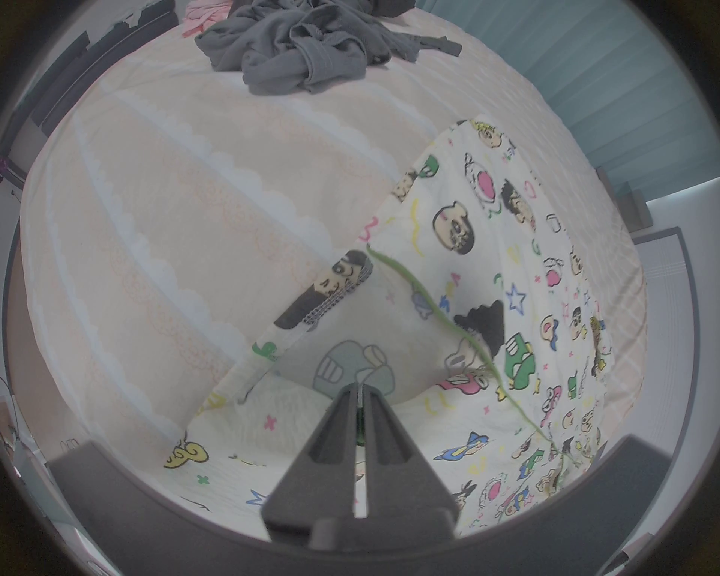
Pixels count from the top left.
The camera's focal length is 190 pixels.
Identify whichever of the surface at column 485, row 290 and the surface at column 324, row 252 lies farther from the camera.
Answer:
surface at column 485, row 290
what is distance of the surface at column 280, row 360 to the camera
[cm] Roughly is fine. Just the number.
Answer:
9
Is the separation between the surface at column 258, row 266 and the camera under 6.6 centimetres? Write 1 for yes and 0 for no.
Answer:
0
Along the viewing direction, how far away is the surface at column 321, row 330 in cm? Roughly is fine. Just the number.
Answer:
10
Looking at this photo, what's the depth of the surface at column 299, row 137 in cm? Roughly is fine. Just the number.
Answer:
11
